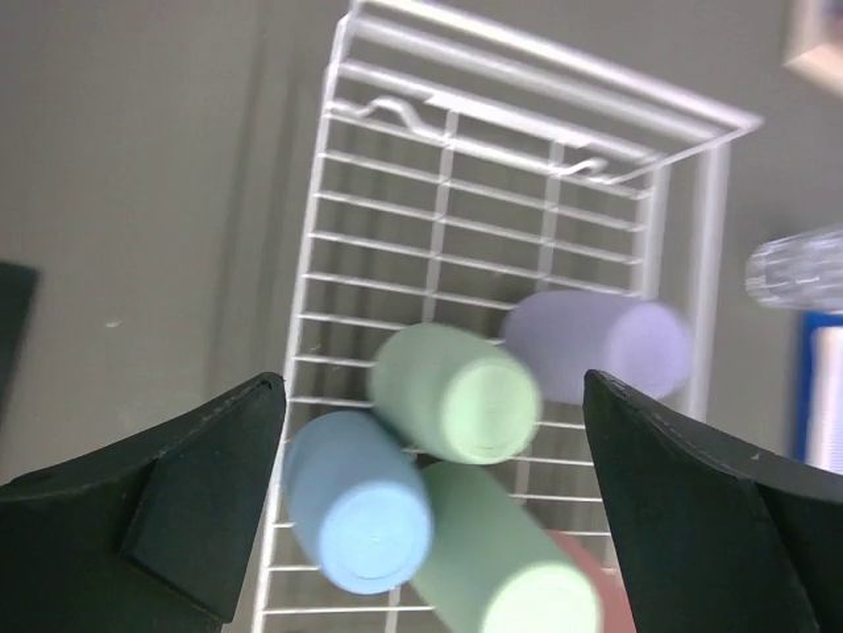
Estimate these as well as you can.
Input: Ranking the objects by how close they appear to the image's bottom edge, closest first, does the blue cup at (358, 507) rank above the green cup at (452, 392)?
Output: yes
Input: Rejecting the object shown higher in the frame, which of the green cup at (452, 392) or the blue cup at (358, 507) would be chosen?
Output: the blue cup
